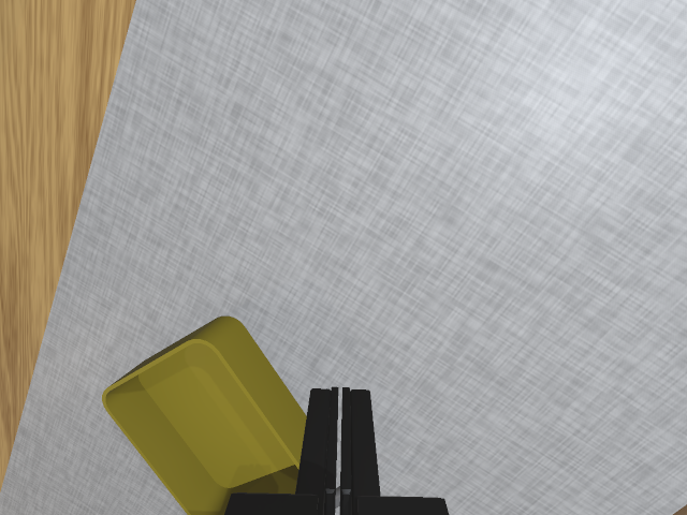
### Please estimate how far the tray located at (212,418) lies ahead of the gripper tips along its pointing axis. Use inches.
around 4.2 inches

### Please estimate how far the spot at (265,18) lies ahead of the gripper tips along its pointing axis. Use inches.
around 4.2 inches

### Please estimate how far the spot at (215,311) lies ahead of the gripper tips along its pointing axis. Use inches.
around 4.3 inches

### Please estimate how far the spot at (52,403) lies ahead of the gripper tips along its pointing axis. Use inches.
around 5.2 inches

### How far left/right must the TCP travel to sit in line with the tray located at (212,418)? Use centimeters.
8.5 centimeters left

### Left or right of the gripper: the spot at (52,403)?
left

